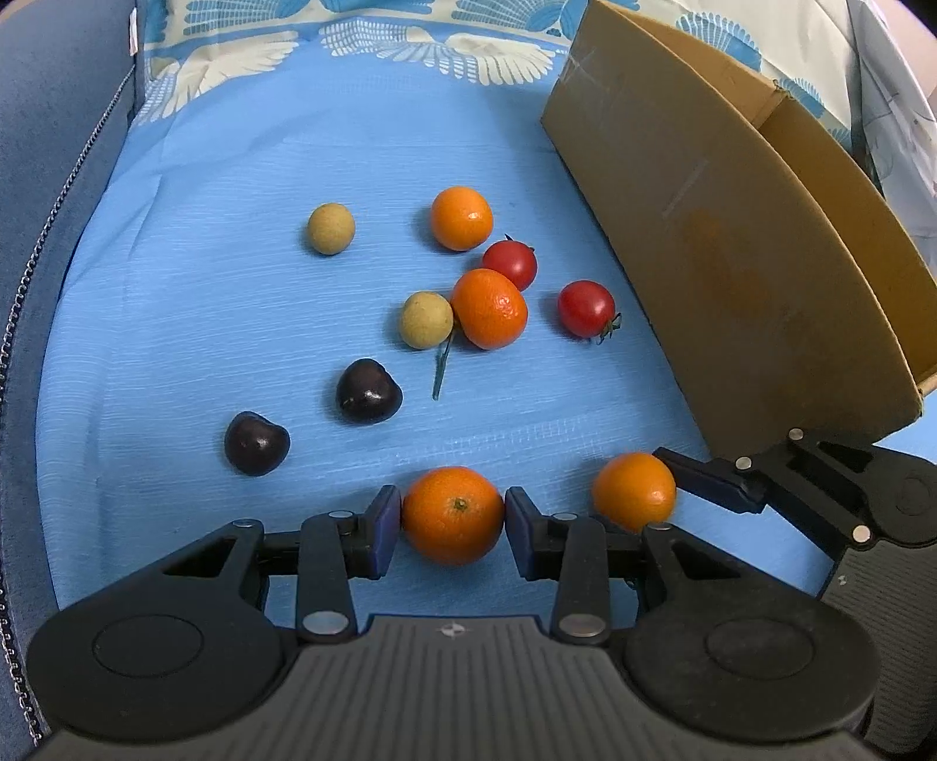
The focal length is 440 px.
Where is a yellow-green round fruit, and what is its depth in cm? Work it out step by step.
Location: (427, 312)
Edges: (426, 291), (426, 348)
Size in pixels = 348 - 291 = 57 px
Physical size ≈ 2.6 cm
Distance from the camera = focal length × physical size / size in pixels = 440 × 2.6 / 57 = 20.1 cm
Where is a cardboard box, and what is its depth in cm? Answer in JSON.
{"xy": [789, 300], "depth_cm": 15.6}
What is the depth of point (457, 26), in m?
0.376
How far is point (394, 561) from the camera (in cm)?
16.4
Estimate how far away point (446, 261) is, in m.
0.240
